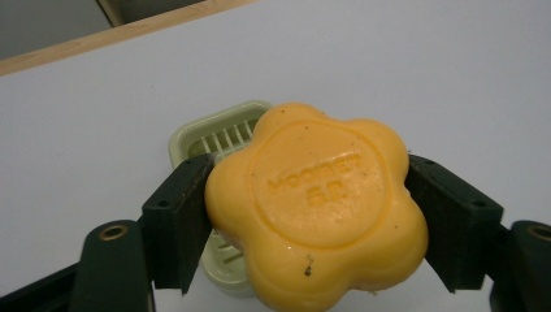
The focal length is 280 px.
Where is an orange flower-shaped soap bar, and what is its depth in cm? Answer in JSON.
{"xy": [312, 207], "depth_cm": 7.0}
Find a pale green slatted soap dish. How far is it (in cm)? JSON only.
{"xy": [217, 134], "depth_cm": 21.7}
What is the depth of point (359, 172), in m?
0.073
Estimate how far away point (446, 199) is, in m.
0.072
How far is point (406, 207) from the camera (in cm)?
7.2
